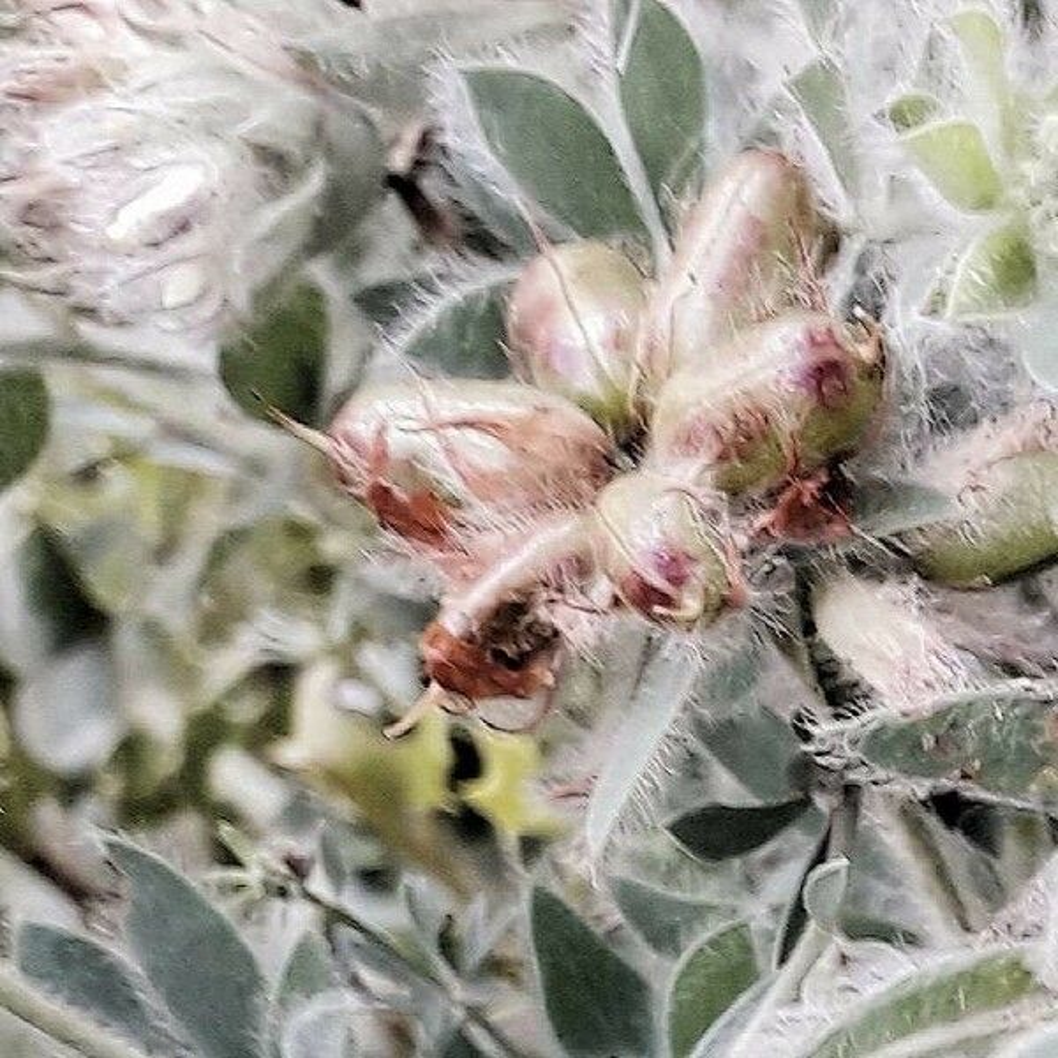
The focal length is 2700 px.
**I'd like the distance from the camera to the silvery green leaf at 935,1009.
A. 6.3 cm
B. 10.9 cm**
B. 10.9 cm

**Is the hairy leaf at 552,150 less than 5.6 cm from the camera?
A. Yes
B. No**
B. No

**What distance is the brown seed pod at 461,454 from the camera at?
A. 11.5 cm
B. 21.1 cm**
A. 11.5 cm

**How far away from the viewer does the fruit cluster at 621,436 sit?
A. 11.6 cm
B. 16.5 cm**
A. 11.6 cm

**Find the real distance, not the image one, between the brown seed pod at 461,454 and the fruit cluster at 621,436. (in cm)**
0.7 cm

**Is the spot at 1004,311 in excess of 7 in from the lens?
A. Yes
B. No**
B. No

